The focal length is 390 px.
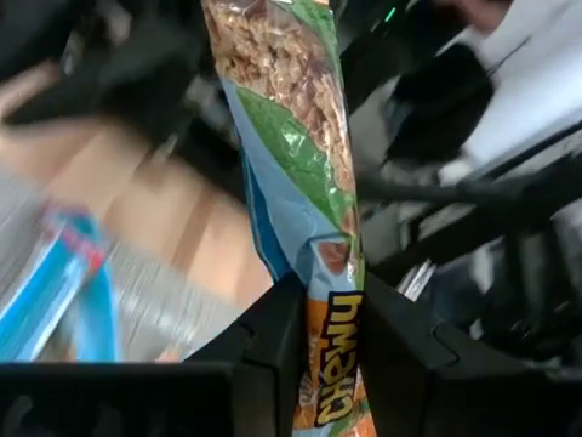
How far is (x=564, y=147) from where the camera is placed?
2.594 metres

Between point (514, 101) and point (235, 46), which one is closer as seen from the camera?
point (235, 46)

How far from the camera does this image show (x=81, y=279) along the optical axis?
0.841 feet

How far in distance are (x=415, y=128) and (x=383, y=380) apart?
2.654 meters

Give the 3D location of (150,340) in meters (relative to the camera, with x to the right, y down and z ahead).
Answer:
(-0.104, 0.091, 0.292)

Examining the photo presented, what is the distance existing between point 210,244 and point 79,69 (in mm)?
245

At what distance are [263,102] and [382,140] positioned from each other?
2.915 m

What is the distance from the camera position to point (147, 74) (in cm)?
17.7

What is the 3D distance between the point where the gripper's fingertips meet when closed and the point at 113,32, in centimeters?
17.3

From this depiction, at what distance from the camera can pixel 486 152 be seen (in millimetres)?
3157

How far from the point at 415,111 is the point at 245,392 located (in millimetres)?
2731

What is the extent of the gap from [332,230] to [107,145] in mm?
330

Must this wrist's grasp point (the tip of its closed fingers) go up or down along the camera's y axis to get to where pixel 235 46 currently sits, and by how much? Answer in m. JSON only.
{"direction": "up", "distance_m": 0.060}

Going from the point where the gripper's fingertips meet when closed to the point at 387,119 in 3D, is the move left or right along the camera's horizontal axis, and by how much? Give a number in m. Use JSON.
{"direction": "right", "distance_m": 0.672}

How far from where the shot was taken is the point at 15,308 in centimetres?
21.8

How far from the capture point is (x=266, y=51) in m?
0.093

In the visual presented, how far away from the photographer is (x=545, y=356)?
54.1 centimetres

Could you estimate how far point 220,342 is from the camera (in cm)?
6.6

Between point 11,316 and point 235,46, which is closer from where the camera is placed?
point 235,46

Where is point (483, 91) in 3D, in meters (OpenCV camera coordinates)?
(1.113, -0.733, 2.257)

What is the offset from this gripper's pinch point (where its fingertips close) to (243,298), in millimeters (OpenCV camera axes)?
(-57, 57, 271)

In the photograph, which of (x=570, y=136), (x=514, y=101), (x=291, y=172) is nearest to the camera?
(x=291, y=172)

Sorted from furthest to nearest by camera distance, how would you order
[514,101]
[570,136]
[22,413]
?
[514,101]
[570,136]
[22,413]

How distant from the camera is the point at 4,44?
146 millimetres

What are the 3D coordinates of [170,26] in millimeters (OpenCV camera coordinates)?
(-55, -87, 178)

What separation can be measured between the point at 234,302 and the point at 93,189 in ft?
0.515
